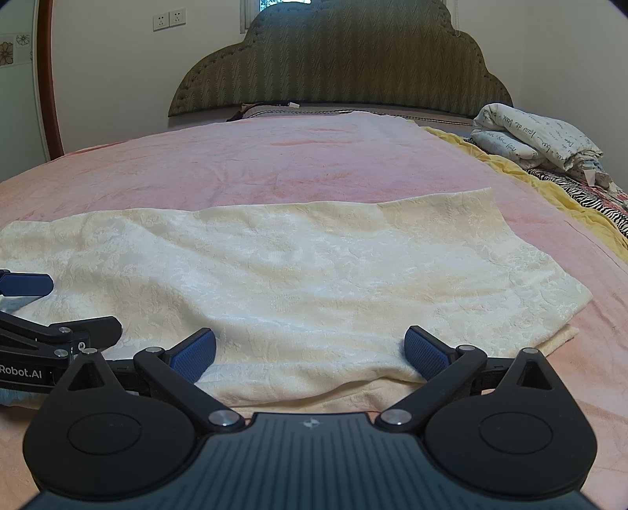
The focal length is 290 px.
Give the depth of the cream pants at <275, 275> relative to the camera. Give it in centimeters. 18.7
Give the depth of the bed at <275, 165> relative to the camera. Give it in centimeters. 37.2
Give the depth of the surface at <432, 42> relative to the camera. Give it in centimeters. 123.4
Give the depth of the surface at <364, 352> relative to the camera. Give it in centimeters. 14.2
